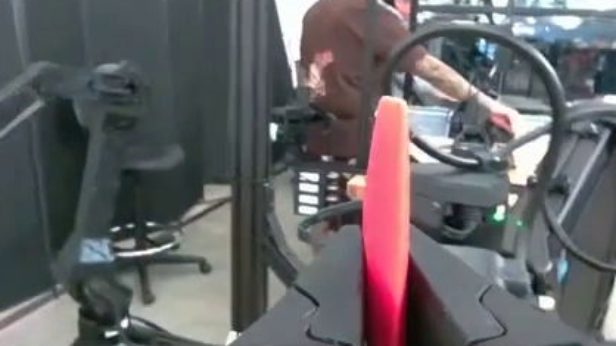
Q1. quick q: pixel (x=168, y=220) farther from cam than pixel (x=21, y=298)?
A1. yes

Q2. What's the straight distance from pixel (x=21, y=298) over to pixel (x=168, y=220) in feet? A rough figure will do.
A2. 3 ft

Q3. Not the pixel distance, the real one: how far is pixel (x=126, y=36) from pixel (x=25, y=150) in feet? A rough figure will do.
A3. 3 ft

